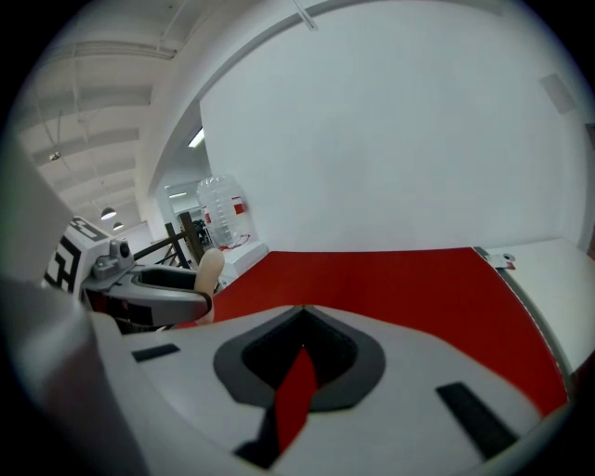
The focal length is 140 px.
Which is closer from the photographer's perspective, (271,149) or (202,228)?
(271,149)

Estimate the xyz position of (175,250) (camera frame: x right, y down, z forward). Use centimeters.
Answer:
(-237.0, 27.5, 215.5)

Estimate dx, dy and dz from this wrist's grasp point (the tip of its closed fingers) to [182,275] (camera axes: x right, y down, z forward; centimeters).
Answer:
(-15.5, 0.2, 5.1)

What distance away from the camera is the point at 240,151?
0.754 meters

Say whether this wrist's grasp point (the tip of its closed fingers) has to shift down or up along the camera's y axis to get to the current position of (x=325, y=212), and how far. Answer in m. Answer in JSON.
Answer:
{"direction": "up", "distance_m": 0.170}

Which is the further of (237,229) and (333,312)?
(237,229)

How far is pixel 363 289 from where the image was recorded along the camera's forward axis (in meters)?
0.446

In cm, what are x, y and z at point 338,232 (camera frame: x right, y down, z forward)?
(19.6, -1.6, 69.2)

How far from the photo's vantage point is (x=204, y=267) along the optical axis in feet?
0.437

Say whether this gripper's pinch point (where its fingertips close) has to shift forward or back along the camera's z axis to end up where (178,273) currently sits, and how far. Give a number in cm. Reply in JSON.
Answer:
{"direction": "forward", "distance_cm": 4.8}

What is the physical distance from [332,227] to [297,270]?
272mm

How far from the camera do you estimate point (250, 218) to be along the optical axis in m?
0.914

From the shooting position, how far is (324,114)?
1.659ft

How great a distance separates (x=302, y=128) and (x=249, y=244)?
0.735 m

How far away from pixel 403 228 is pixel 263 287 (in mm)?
682

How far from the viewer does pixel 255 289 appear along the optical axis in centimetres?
59.0

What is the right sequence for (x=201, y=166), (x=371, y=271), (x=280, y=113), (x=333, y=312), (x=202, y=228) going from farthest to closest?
1. (x=202, y=228)
2. (x=201, y=166)
3. (x=280, y=113)
4. (x=371, y=271)
5. (x=333, y=312)

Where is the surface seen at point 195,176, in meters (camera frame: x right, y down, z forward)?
(-3.171, -1.829, 3.520)

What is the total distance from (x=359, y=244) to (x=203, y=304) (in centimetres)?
67.9

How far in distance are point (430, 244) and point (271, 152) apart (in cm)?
91.0

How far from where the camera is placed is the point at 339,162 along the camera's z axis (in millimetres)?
566

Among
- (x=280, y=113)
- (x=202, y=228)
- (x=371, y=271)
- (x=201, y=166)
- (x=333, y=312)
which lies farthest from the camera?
(x=202, y=228)

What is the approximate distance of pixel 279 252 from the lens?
2.973ft

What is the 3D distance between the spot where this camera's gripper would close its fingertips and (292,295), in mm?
438

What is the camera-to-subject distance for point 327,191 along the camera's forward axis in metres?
0.640

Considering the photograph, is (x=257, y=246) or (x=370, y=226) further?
(x=257, y=246)

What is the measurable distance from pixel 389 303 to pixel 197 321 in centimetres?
46.3
